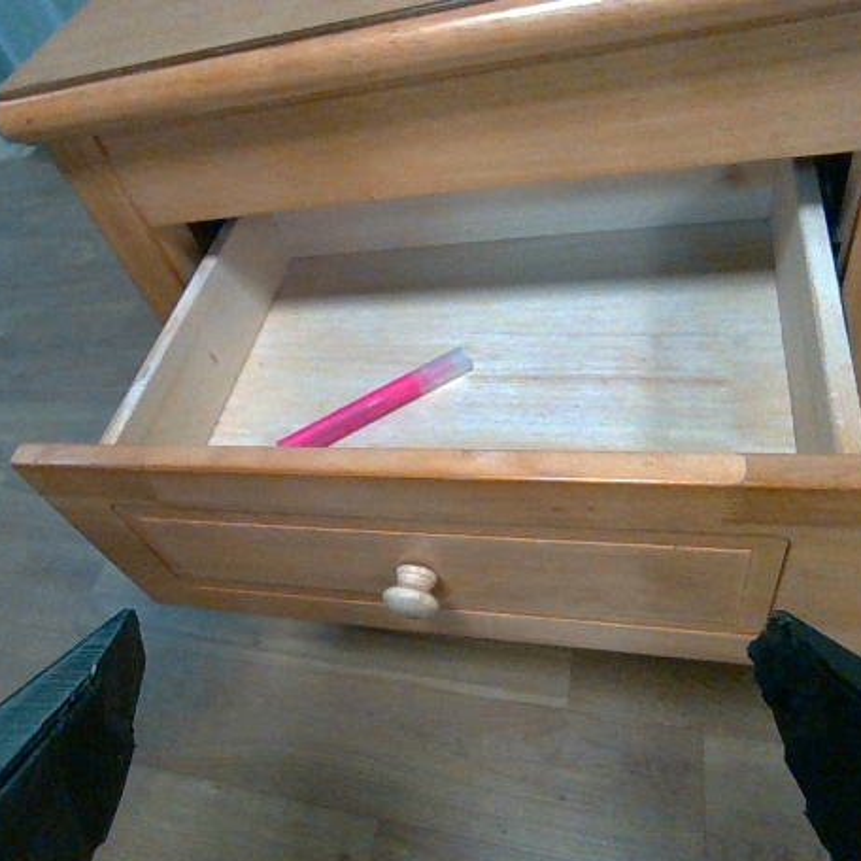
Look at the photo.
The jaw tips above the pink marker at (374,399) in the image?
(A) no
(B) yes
(A) no
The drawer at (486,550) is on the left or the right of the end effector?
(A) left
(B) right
(B) right
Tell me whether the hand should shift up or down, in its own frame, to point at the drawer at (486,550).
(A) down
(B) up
(A) down
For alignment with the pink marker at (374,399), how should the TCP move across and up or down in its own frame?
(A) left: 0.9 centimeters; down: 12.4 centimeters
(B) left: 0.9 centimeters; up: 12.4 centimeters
(A) left: 0.9 centimeters; down: 12.4 centimeters
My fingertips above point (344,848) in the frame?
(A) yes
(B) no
(A) yes
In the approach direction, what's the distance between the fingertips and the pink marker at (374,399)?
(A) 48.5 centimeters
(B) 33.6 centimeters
(B) 33.6 centimeters
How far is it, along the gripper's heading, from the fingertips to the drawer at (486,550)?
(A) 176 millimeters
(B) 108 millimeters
(A) 176 millimeters
